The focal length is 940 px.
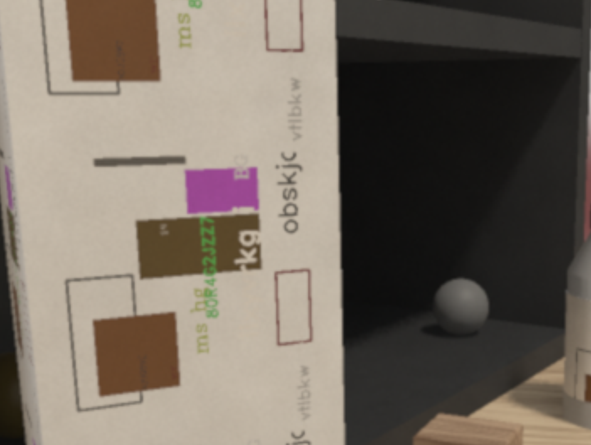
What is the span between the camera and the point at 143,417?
21.2cm

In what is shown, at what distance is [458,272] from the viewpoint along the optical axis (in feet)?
2.179

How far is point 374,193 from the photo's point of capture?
0.701 m

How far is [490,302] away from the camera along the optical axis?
2.135 ft

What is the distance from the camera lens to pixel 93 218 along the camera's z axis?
0.668ft

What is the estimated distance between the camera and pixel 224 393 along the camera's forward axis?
0.713 feet

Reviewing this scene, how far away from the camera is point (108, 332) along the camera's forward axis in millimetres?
207

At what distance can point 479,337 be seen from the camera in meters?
0.602

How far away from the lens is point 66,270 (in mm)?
203

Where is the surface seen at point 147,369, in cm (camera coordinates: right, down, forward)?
(-3.2, 3.3, 21.1)
